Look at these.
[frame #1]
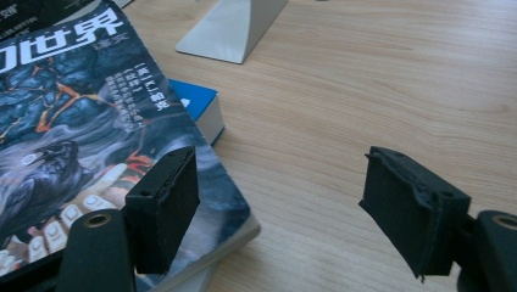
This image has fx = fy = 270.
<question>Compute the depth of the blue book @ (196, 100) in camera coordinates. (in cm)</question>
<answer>17.7</answer>
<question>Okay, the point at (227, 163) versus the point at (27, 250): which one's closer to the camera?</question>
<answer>point at (27, 250)</answer>
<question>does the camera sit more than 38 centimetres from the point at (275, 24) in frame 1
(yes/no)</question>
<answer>no</answer>
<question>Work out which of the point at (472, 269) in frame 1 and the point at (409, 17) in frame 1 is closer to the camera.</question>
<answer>point at (472, 269) in frame 1</answer>
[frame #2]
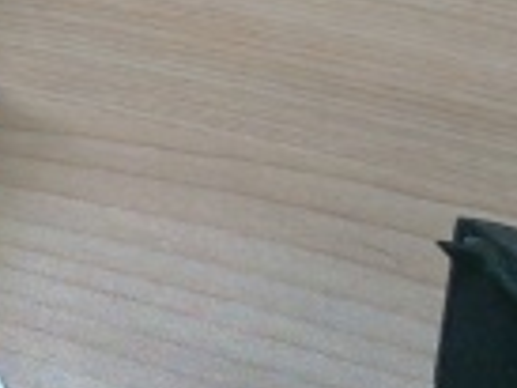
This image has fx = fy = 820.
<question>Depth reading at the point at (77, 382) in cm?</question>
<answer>14.4</answer>
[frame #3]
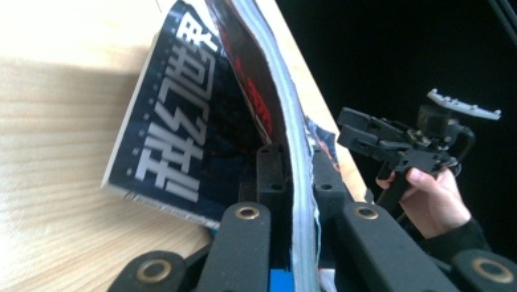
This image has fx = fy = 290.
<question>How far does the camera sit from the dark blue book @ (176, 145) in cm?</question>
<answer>18.2</answer>
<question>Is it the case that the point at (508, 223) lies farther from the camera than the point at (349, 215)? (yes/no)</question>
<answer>yes</answer>
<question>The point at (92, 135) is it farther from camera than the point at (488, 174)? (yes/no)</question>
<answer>no</answer>
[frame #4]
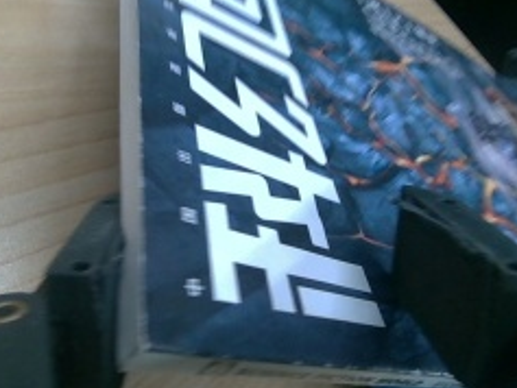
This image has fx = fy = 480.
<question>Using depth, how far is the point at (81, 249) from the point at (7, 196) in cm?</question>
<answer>7.2</answer>
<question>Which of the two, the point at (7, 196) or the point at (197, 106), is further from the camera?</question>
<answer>point at (7, 196)</answer>
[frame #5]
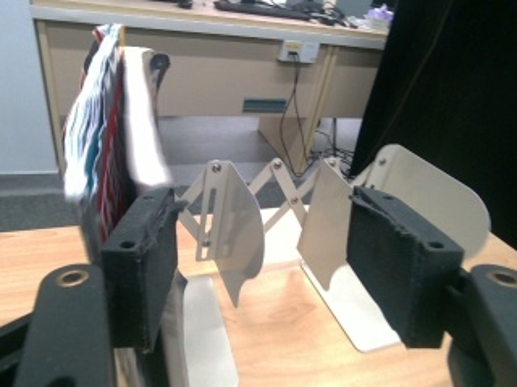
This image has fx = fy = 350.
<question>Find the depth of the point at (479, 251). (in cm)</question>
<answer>34.3</answer>
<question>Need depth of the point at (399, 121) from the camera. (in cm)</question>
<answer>152.4</answer>
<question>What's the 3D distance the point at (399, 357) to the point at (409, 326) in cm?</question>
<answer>35.5</answer>
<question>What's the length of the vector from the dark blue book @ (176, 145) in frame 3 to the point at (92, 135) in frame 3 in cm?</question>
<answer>6.9</answer>
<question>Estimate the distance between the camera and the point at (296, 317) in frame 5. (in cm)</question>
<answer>39.7</answer>
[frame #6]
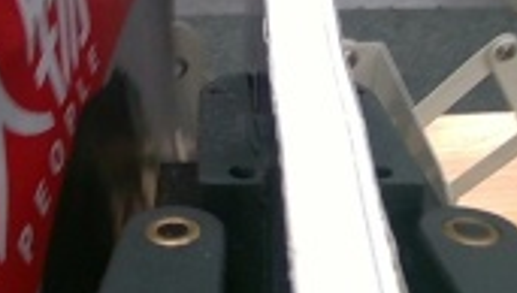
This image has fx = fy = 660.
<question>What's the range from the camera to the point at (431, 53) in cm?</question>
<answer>154.1</answer>
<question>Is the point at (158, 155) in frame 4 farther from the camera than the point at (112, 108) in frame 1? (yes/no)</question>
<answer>no</answer>
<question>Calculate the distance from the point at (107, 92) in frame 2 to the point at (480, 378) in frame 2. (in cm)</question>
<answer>11.4</answer>
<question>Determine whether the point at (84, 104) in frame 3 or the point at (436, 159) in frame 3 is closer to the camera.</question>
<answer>point at (84, 104) in frame 3</answer>
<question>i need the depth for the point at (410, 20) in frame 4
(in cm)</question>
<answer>24.9</answer>
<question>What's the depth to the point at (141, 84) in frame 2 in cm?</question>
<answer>18.4</answer>
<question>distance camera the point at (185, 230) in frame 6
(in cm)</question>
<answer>7.6</answer>
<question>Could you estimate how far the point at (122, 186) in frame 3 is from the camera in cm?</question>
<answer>14.5</answer>
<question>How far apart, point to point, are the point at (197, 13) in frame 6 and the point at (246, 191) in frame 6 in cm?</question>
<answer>155.4</answer>
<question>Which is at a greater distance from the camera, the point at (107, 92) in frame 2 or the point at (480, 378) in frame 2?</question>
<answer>point at (107, 92) in frame 2</answer>
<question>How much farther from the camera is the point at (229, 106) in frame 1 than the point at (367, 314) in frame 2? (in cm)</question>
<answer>7.9</answer>
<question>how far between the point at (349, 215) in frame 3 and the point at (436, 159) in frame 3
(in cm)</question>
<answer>31.7</answer>
